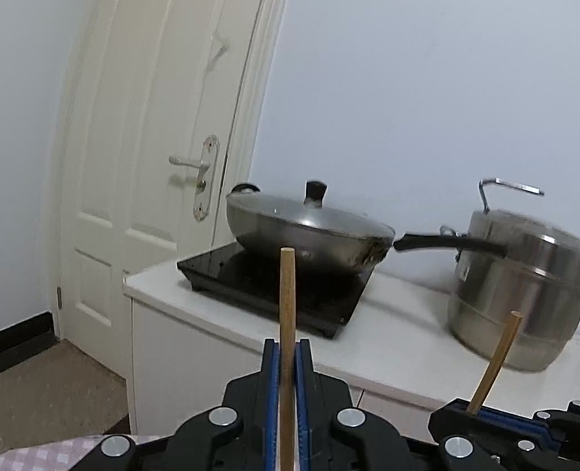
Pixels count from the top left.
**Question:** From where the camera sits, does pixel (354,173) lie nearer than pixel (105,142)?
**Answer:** Yes.

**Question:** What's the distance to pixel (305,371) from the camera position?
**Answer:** 9.6 cm.

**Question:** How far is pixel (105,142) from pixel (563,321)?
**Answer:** 140.8 cm.

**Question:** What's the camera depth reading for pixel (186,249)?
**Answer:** 105.9 cm.

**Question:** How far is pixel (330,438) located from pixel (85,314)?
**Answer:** 156.7 cm.

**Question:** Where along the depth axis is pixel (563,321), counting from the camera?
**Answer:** 41.9 cm.

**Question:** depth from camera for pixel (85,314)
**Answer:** 131.1 cm.

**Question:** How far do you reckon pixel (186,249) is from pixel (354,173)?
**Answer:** 56.2 cm.

